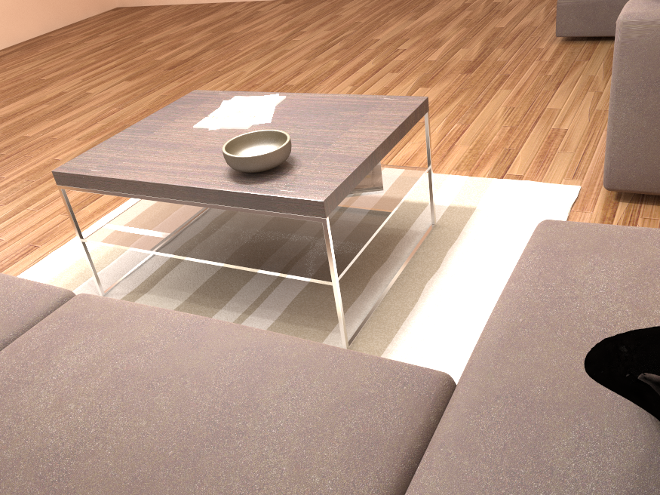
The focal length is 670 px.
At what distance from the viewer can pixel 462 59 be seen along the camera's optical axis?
4.75 metres

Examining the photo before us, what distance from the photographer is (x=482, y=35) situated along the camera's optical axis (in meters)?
5.22

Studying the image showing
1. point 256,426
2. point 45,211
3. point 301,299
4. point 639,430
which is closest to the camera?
point 639,430

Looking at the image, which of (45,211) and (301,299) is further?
(45,211)

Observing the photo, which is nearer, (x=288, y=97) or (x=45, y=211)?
(x=288, y=97)

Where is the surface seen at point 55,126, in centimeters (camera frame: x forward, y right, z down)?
(473, -193, -85)

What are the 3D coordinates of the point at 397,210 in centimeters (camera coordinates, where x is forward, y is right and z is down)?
(295, 30, -16)

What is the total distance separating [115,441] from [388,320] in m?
1.27

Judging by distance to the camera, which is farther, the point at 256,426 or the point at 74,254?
the point at 74,254

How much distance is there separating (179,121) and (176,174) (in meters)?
0.53

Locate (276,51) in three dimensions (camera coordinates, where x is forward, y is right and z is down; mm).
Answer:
(5662, -451, -1646)

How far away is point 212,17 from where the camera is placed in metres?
7.30

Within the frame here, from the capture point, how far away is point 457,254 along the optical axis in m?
2.58

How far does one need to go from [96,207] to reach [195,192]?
1536 millimetres

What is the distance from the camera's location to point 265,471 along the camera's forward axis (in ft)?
3.51

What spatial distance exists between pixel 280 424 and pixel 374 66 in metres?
4.10

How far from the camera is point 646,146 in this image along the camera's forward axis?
257 centimetres

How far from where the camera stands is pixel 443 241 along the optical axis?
267 cm

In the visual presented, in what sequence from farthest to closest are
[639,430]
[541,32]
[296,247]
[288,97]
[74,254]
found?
[541,32] → [74,254] → [288,97] → [296,247] → [639,430]

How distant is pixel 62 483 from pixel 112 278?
5.84ft

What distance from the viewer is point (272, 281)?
2596 millimetres

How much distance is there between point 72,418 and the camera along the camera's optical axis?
4.01ft

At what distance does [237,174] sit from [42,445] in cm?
114
